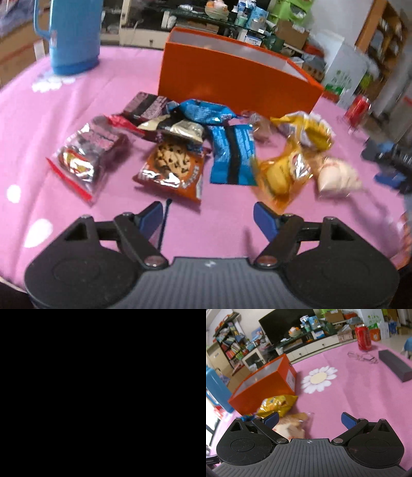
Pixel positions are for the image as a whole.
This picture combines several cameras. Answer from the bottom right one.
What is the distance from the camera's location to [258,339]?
1551 mm

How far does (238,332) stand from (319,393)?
2521 millimetres

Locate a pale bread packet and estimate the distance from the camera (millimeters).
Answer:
(293, 425), 172 millimeters

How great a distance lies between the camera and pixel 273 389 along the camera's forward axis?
27.4cm

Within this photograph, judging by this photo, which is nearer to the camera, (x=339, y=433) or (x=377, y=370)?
(x=339, y=433)

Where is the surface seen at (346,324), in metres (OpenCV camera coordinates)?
(0.590, -1.072, 1.238)

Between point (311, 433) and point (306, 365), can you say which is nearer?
point (311, 433)

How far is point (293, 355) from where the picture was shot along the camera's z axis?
1522 mm

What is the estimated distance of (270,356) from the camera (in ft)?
5.543

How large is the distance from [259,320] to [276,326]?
426 millimetres

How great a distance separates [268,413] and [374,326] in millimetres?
1858

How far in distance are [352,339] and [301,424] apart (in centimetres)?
164.6

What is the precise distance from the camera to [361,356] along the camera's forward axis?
12.74 inches

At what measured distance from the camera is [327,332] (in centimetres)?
131.4

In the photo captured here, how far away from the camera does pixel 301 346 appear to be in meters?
1.446

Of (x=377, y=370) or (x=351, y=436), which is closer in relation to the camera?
(x=351, y=436)

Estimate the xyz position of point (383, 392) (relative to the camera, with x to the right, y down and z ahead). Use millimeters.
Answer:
(170, 6, 178)

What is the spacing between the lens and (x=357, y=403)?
0.193m
